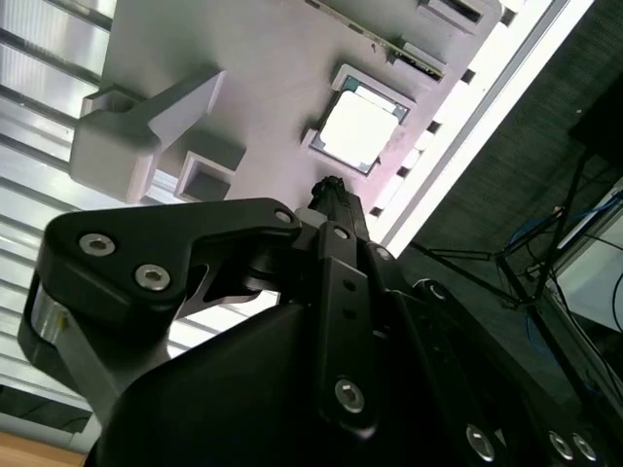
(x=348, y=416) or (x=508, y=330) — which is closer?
(x=348, y=416)

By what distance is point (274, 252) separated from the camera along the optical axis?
112mm

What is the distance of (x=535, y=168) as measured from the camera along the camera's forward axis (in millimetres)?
1169

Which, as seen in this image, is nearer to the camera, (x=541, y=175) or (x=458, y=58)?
(x=458, y=58)

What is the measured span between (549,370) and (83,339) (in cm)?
197.7

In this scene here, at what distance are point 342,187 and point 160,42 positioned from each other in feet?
0.572

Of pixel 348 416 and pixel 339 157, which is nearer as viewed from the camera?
pixel 348 416

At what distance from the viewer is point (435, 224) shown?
1292mm

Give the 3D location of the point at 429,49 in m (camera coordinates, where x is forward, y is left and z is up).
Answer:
(0.247, -0.077, 0.117)

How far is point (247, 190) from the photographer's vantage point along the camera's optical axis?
0.306m

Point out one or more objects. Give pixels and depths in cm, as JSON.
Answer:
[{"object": "tall post", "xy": [146, 126], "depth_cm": 15.4}, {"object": "slatted aluminium table", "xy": [39, 58], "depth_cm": 26.7}, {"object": "grey plastic fixture block", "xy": [119, 148], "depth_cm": 14.4}]

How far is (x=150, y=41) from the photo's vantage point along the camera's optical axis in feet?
0.829

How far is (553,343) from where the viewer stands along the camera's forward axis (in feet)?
2.906

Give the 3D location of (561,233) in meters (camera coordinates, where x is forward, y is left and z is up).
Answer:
(1.038, -0.682, -0.010)

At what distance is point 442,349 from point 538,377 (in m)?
1.949

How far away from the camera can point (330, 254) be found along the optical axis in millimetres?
109

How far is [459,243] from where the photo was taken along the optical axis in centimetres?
133.0

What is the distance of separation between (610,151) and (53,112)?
127.6cm
